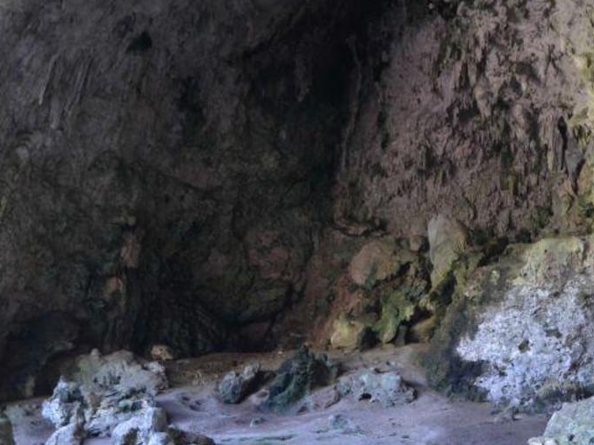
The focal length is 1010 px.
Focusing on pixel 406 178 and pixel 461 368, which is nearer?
pixel 461 368

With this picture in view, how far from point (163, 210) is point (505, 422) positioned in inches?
416

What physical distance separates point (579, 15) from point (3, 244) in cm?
1265

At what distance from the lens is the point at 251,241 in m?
26.0

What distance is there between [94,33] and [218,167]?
551cm

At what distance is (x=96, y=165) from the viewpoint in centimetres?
2317

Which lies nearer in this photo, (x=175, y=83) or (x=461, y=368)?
(x=461, y=368)

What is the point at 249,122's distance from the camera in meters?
25.6

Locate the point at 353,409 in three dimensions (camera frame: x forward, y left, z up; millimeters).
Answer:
(19836, -1104, -3682)

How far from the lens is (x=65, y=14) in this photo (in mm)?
20100

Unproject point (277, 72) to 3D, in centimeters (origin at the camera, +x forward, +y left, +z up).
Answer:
(2580, 49, 383)

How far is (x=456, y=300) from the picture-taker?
2183 cm

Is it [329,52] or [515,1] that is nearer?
[515,1]

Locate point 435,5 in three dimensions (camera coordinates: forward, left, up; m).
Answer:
(23.35, -3.21, 5.02)

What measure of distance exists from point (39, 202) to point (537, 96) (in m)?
11.2

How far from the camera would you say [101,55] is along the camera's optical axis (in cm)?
2166

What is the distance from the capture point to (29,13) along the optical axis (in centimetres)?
1965

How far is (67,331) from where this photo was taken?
892 inches

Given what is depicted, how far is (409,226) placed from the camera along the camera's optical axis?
25.0 meters

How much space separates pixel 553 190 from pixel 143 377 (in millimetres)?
10125

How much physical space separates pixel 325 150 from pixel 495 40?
20.7 feet
